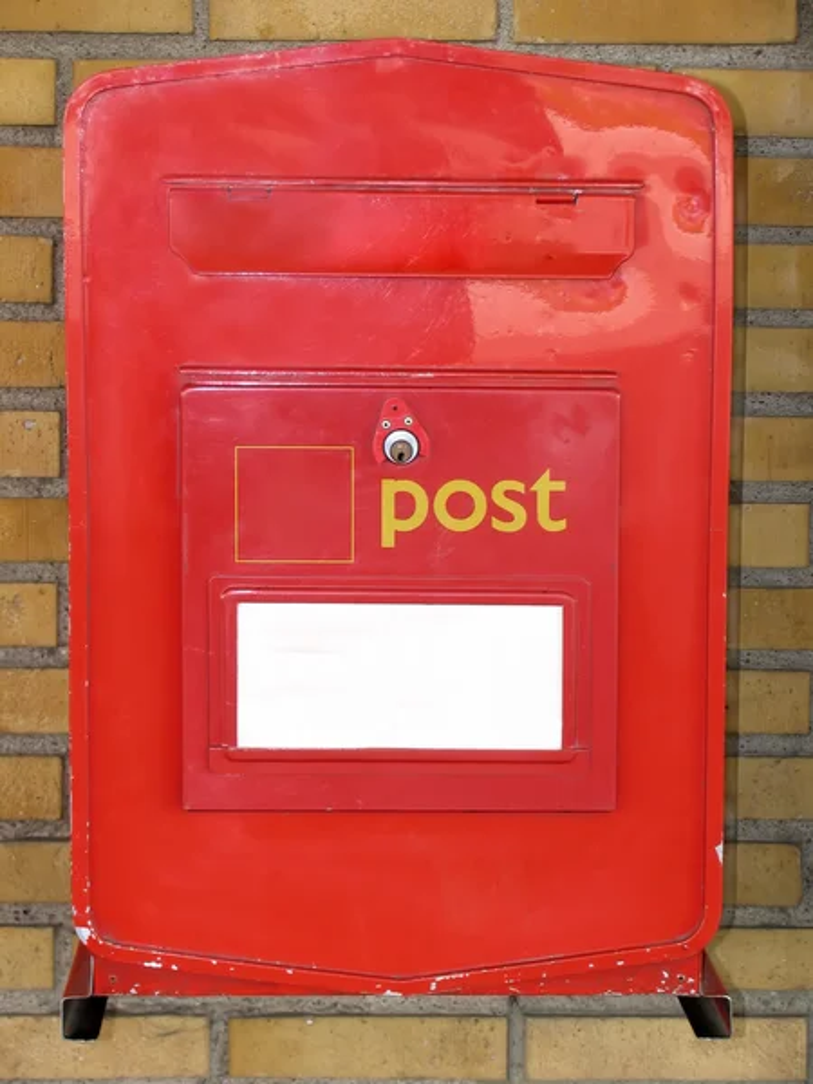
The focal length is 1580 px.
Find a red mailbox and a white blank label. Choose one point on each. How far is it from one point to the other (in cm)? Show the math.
Red mailbox: pixel (398, 526), depth ~ 111.2 cm
White blank label: pixel (400, 674), depth ~ 111.3 cm
Difference across the image ~ 10.5 cm
Depth difference = 111.3 - 111.2 = 0.1 cm
Distance = sqrt(difference across the image**2 + depth difference**2) = sqrt(10.5**2 + 0.1**2) = 10.5 cm
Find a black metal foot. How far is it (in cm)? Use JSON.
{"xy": [82, 1001], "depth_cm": 120.2}
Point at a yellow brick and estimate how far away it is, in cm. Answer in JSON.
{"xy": [371, 1046], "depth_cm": 135.6}
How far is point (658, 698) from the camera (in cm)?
113.7
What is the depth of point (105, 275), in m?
1.10
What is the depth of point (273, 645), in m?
1.11
